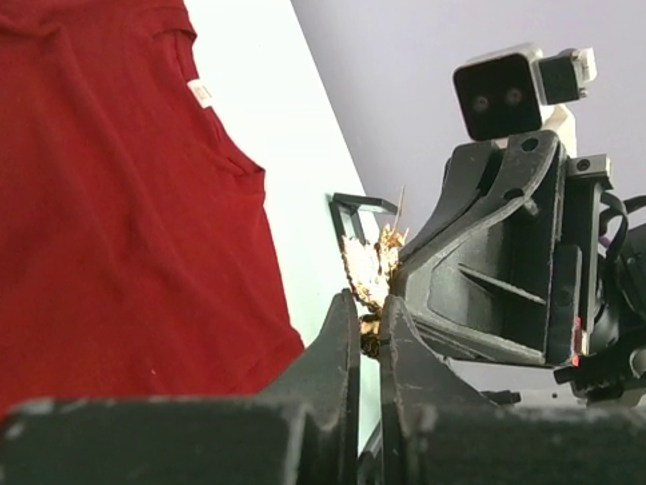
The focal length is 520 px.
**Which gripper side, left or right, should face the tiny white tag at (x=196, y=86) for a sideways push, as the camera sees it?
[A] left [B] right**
[A] left

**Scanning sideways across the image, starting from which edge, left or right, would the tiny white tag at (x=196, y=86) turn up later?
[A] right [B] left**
[A] right

